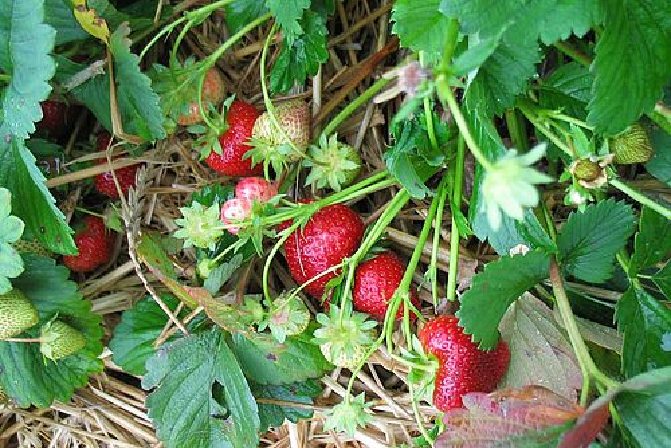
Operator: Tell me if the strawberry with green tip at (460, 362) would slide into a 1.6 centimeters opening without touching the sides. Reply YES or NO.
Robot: NO
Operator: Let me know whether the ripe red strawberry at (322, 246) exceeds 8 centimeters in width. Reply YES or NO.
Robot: NO
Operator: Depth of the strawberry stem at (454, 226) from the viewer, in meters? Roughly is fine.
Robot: The camera is 0.52 meters from the strawberry stem at (454, 226).
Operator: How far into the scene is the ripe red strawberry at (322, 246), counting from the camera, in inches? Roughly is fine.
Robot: 21 inches, roughly.
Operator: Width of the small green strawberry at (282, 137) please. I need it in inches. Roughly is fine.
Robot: Close to 1 inch.
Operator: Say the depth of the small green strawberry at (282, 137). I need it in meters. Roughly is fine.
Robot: 0.53 meters or so.
